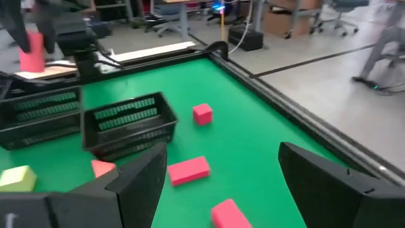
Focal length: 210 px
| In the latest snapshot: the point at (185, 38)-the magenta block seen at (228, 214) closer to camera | The magenta block seen at (228, 214) |
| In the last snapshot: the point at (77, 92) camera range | 0.44 metres |
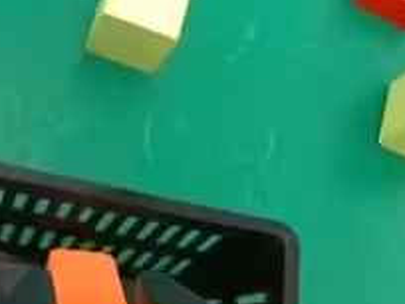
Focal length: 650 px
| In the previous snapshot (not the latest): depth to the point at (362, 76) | 2.16 metres |
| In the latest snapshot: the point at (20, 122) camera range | 0.26 metres |
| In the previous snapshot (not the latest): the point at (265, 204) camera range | 0.27 metres |
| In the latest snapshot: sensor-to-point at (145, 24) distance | 0.26 metres |
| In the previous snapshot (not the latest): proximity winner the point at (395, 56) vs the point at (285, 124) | The point at (285, 124) |
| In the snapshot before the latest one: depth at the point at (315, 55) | 2.67 metres |
